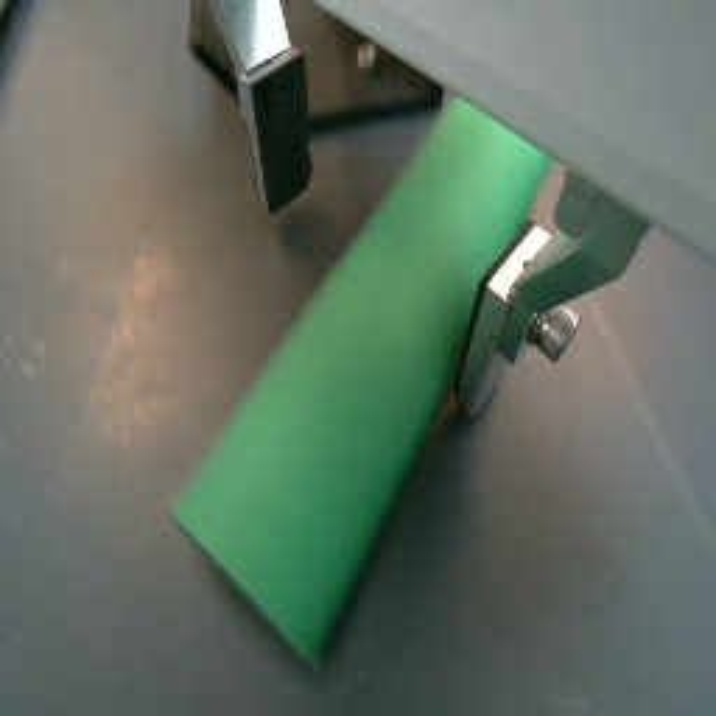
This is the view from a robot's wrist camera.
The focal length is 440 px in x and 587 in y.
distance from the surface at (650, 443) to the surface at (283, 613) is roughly 4.4 inches
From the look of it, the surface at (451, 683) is 4.1 inches from the camera.
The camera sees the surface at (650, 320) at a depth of 5.8 inches.
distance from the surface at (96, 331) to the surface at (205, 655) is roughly 3.8 inches
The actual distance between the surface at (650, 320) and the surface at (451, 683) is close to 4.4 inches.
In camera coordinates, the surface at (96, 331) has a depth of 6.1 inches.
